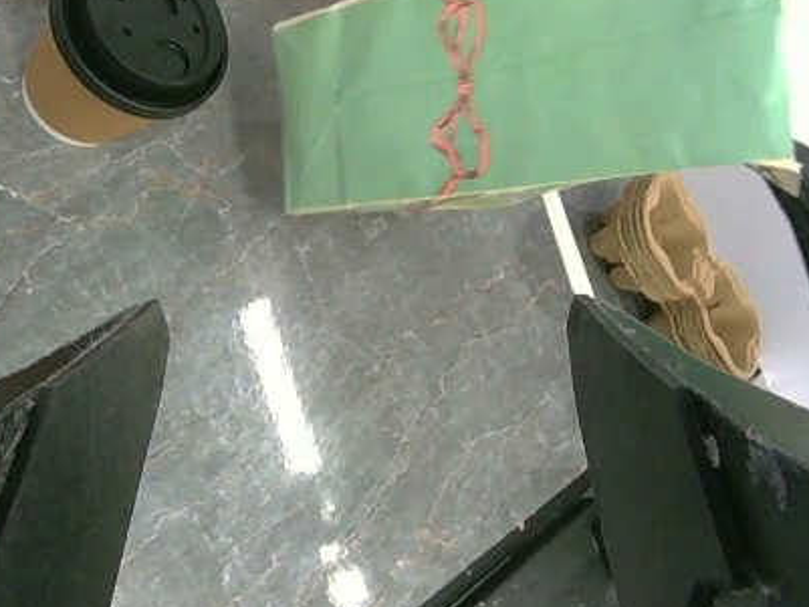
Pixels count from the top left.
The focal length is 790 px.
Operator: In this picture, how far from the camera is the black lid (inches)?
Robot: 14.4 in
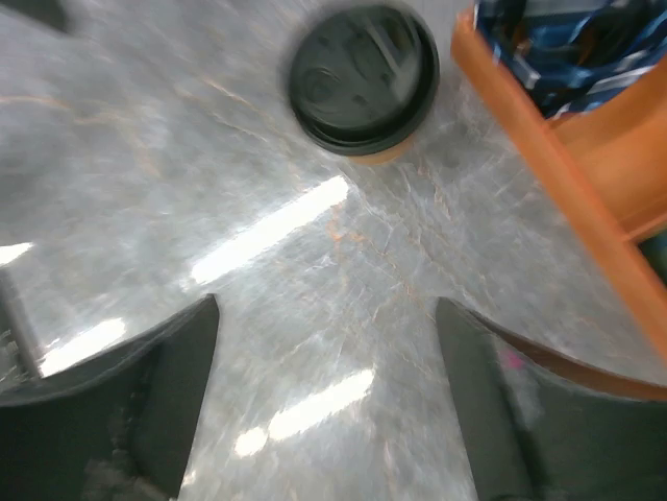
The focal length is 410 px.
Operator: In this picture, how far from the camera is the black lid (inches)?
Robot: 8.5 in
